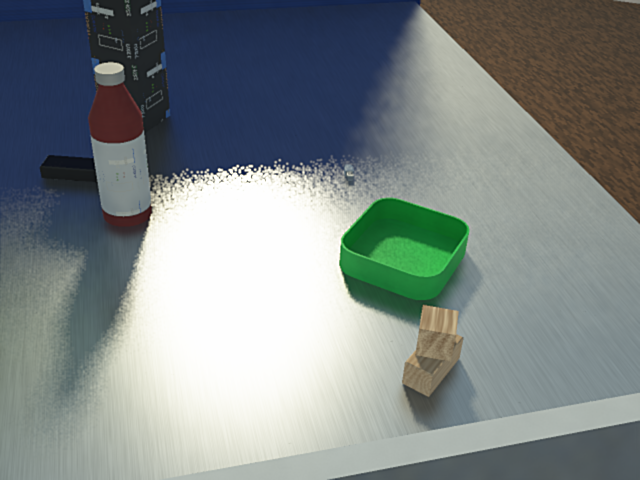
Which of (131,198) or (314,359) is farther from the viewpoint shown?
(131,198)

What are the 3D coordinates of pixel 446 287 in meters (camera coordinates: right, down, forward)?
(0.138, 0.052, 0.842)

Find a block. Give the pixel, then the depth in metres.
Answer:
(437, 333), 0.693 metres

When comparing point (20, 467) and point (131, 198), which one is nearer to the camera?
point (20, 467)

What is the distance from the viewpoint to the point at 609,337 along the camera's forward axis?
787 millimetres

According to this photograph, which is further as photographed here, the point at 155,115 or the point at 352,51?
the point at 352,51

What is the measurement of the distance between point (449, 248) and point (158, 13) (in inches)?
19.97

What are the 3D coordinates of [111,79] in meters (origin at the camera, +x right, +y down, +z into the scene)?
(-0.221, -0.170, 0.815)

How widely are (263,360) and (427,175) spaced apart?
15.95 inches

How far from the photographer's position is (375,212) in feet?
3.04

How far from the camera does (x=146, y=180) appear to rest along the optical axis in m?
0.90

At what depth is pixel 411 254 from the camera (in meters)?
0.88

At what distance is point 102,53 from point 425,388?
643mm

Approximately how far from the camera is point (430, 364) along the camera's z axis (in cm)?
70.5

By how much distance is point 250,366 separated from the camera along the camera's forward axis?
0.73m

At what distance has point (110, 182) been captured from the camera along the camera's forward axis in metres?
0.87

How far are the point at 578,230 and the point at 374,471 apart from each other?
60.1 centimetres

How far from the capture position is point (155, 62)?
42.02 inches
